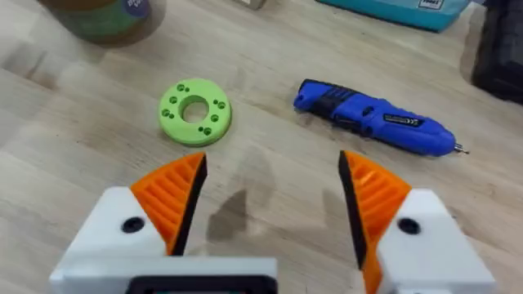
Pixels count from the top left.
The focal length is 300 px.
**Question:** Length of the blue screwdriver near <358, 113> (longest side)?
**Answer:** 23.2 cm

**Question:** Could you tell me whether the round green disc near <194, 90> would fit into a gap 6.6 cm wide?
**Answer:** no

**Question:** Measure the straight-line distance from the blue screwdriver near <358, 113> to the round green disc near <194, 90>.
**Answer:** 20.6 cm

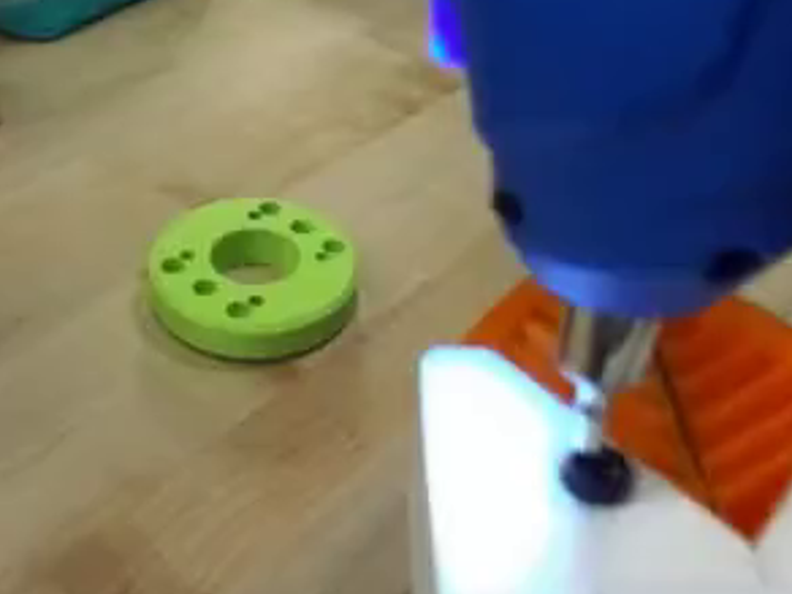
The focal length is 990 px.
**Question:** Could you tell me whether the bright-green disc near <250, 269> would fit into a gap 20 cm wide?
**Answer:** yes

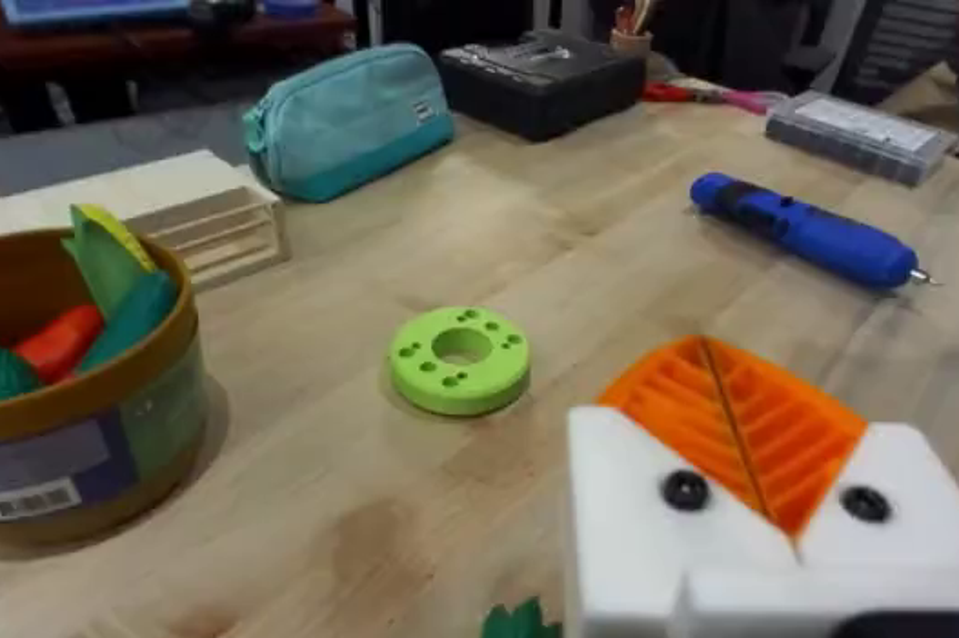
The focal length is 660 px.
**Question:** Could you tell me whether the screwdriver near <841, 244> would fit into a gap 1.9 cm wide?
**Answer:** no

